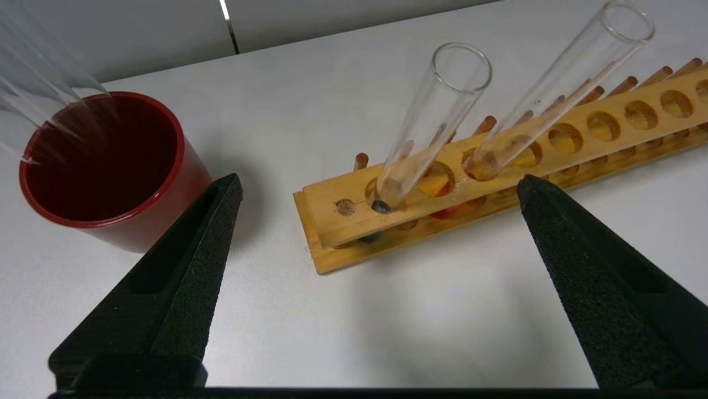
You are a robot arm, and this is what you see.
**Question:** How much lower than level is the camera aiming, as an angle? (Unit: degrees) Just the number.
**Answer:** 68

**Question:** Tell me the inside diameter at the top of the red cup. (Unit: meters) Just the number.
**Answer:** 0.074

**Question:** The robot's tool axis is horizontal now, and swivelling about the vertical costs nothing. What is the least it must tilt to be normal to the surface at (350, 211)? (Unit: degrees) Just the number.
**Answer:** 88

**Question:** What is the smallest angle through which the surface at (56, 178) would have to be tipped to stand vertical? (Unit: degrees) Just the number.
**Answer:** 9

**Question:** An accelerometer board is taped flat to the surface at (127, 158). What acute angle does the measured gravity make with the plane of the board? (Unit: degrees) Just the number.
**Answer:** 11

